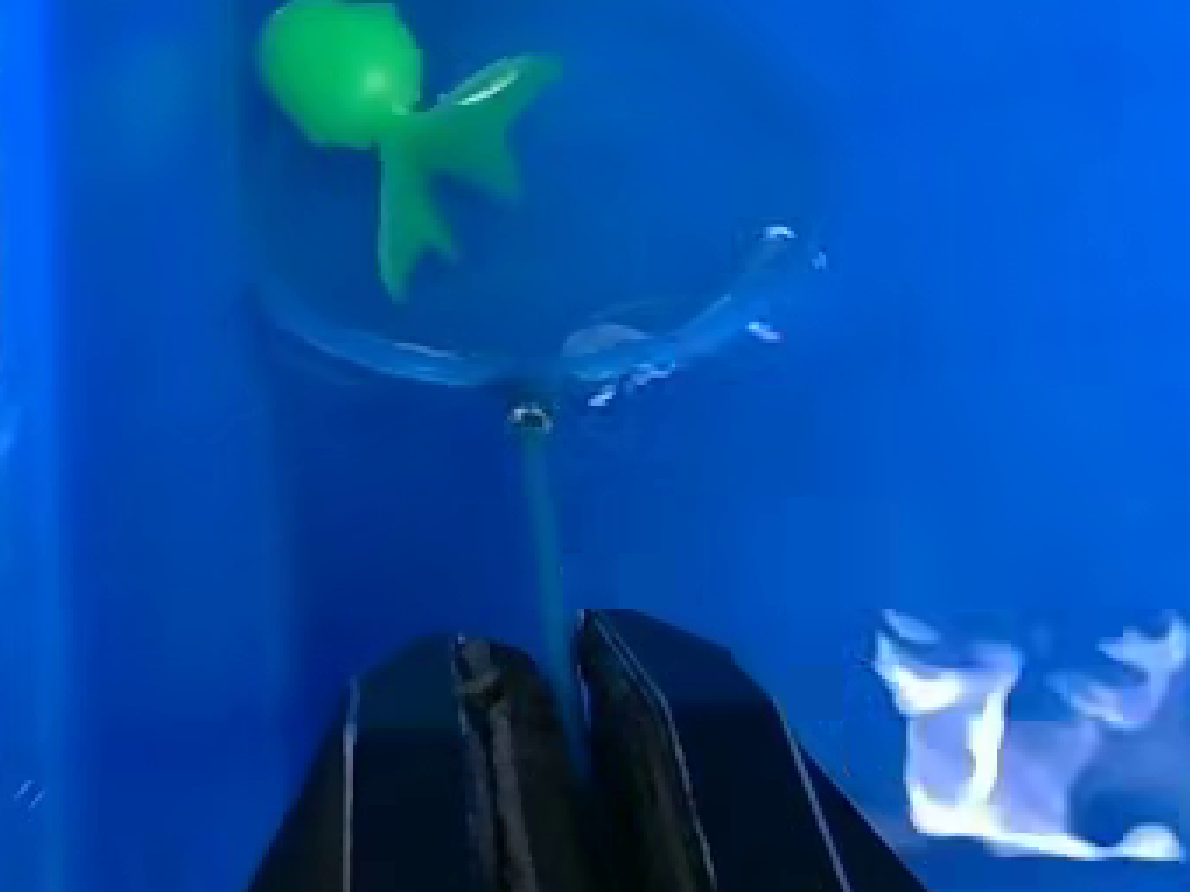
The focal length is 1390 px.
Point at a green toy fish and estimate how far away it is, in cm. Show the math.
Location: (337, 64)
Edge pixels: (292, 119), (515, 191)
Apparent size = √((515 − 292)² + (191 − 119)²) = 234 px
Actual size ≈ 2.6 cm
Depth = focal length × actual size / apparent size = 1390 × 2.6 / 234 = 15.4 cm
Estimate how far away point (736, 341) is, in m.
0.155
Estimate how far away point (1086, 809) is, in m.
0.149
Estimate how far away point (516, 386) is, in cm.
15.1
